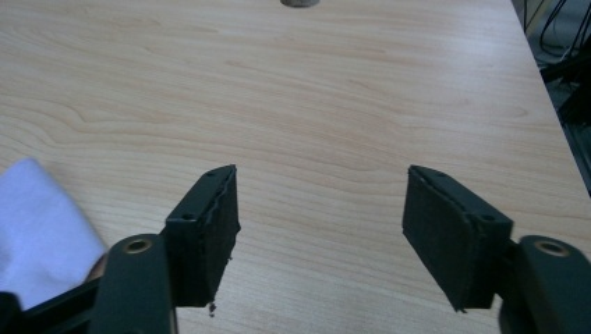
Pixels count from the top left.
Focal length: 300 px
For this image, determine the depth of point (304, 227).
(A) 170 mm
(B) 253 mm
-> (A)
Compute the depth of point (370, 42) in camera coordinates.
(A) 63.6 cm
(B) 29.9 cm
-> (B)
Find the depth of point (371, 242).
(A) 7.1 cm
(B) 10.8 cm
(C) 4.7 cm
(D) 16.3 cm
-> (D)
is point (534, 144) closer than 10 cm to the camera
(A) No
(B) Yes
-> (A)
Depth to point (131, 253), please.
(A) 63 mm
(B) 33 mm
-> (A)
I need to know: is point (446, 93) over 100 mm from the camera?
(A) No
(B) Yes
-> (B)
